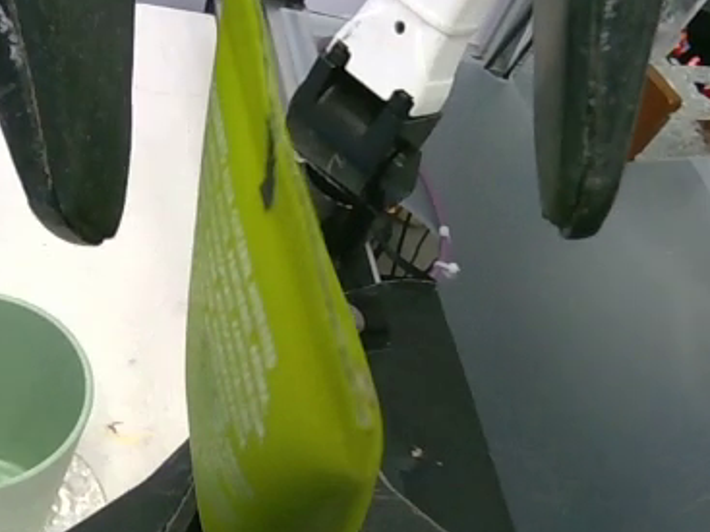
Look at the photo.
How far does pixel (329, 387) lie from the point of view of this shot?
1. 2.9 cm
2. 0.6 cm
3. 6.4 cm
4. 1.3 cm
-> 3.
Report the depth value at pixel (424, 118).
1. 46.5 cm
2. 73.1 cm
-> 1.
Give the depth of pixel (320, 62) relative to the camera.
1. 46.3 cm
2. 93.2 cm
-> 1.
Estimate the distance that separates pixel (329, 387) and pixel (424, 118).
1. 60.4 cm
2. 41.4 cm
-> 2.
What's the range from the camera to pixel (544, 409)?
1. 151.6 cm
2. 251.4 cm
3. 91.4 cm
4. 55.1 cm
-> 4.
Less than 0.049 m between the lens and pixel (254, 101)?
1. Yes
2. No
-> 2.
